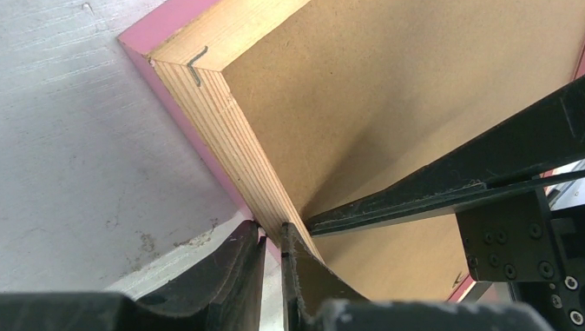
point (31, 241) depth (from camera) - 10.4 cm
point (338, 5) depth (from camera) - 13.3 cm
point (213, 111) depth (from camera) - 10.4 cm
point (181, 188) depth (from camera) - 13.2 cm
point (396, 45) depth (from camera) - 16.3 cm
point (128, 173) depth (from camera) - 11.6 cm
